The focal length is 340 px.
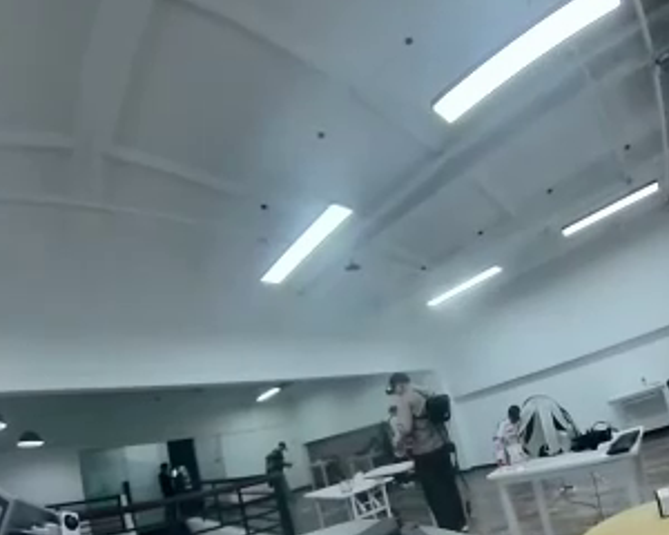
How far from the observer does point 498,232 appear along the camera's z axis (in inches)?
173.65

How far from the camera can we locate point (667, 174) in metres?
2.92

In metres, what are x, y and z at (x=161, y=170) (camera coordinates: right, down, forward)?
(-1.664, -0.970, 3.232)

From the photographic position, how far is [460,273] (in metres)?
5.16

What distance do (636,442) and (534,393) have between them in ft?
13.48

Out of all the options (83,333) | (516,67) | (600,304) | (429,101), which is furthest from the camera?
(600,304)

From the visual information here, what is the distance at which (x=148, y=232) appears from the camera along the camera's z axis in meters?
3.91

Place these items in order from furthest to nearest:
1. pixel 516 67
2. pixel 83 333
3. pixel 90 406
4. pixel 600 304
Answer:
pixel 90 406
pixel 600 304
pixel 83 333
pixel 516 67

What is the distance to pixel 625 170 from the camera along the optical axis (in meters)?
3.18

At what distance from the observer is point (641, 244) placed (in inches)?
152.98

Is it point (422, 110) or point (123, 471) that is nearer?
point (422, 110)

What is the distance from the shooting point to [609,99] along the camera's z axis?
2.66m

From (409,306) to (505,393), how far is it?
2452 mm

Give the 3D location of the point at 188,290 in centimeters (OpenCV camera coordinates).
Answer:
(-189.3, 25.3, 433.7)

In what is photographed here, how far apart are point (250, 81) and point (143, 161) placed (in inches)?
49.72

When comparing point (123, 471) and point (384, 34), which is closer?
point (384, 34)

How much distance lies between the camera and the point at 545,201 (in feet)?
12.90

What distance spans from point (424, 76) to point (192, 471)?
9.18 m

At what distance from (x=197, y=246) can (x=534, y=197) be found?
4.33 m

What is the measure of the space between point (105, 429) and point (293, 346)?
554.6cm

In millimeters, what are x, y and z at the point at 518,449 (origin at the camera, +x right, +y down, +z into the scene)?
(1121, 1093, 1659)

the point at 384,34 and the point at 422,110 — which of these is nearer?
the point at 384,34

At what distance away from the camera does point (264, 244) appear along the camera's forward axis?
4.40 metres
